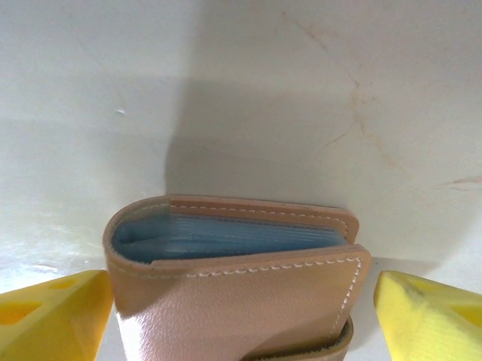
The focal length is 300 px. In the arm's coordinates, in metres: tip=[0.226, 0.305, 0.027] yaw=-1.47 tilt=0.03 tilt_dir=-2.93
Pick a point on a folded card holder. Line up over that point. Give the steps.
Folded card holder: pixel (226, 256)
Where the gripper would land: (243, 286)
Gap right in the picture: about -0.005 m
Gap up in the picture: about 0.018 m
Picture right, in the arm's axes = (cos(yaw), sin(yaw)) = (cos(-1.47), sin(-1.47)) = (0.101, -0.995)
Picture up, in the arm's axes = (-sin(yaw), cos(yaw)) = (0.995, 0.101)
Move = gap right * picture right + gap up * picture up = -0.005 * (0.101, -0.995) + 0.018 * (0.995, 0.101) = (0.017, 0.007) m
Target = tip + move = (0.226, 0.305) + (0.017, 0.007) = (0.243, 0.312) m
Distance to move = sqrt(0.017^2 + 0.007^2) = 0.018 m
Lined up before moving (within 0.02 m)? 0.018 < 0.02, so yes
